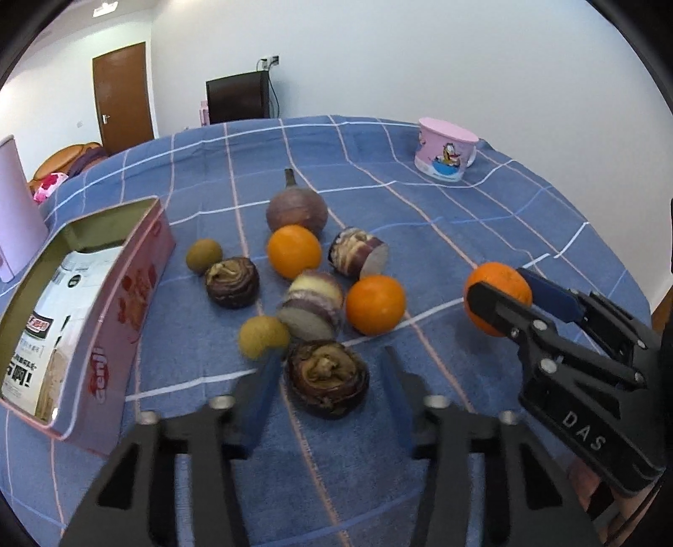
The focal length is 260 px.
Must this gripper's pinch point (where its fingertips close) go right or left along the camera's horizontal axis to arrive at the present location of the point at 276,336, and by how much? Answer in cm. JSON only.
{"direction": "left", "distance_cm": 2.7}

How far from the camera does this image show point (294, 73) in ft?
3.670

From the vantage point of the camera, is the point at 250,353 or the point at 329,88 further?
the point at 329,88

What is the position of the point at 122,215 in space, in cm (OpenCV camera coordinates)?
(-19.6, -6.8, 17.8)

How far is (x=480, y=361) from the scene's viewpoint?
13.7cm

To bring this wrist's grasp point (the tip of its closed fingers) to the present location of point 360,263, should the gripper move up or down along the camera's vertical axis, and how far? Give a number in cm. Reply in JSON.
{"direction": "up", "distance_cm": 5.0}

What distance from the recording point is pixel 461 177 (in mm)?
359

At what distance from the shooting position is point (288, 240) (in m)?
0.165

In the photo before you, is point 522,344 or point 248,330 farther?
point 248,330

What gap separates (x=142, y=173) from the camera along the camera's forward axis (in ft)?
0.931

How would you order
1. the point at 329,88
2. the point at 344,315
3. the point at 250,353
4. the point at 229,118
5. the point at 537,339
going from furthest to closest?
the point at 229,118 > the point at 329,88 > the point at 344,315 > the point at 250,353 > the point at 537,339

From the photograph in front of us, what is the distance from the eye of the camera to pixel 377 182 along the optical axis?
0.306m

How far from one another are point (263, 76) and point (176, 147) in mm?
1297

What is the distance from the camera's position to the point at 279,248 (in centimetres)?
16.5

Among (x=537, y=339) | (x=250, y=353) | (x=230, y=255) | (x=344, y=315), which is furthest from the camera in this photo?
(x=230, y=255)

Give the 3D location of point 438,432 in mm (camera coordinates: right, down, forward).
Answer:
(32, 43, 62)

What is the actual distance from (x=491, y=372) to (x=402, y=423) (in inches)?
3.78

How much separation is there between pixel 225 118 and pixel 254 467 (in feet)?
6.742

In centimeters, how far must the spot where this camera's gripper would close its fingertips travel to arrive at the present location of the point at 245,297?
6.4

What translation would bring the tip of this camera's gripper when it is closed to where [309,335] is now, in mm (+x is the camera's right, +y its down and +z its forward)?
(-11, -9, 4)

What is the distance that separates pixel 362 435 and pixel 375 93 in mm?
1310

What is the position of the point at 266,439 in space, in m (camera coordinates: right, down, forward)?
(-0.030, 0.072, 0.104)

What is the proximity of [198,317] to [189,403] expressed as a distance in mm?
59

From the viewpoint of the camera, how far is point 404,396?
0.080 metres

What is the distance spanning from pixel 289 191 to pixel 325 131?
0.813 ft

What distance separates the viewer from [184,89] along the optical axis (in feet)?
6.057

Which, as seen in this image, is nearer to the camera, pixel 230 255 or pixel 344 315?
pixel 344 315
